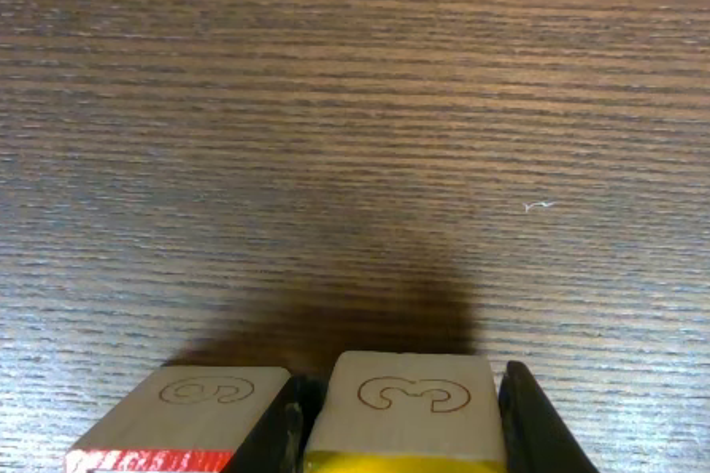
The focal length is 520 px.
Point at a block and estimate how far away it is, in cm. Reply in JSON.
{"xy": [407, 442], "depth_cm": 7.4}
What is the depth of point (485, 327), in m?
0.107
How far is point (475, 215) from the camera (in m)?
0.104
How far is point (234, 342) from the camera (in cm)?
11.0
